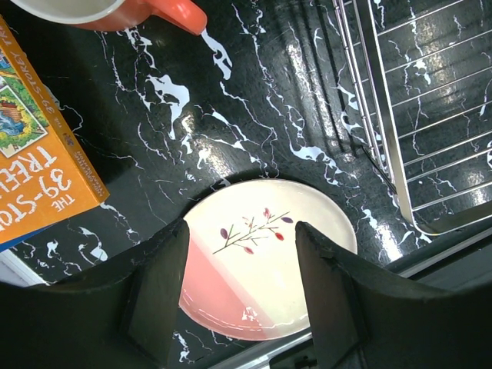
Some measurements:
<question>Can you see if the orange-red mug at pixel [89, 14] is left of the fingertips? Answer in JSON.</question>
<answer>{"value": true}</answer>
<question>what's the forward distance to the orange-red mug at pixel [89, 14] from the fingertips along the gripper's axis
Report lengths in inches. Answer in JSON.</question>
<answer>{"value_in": 3.3}</answer>
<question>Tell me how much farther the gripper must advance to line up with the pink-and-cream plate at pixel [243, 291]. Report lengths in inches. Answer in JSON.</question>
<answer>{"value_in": 2.0}</answer>
